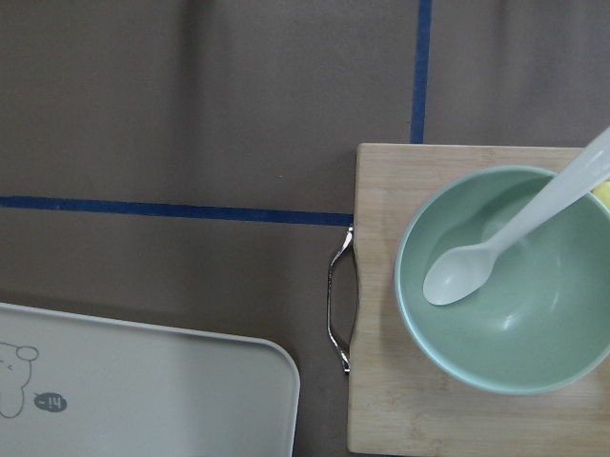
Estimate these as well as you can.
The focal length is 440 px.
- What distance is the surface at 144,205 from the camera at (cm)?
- 36.0 centimetres
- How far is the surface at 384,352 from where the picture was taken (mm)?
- 336 millimetres
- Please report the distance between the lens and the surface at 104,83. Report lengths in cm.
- 36.0 centimetres
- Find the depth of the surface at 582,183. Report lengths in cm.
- 24.7 centimetres
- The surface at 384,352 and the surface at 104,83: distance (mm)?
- 311 millimetres
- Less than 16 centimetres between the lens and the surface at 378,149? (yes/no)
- No
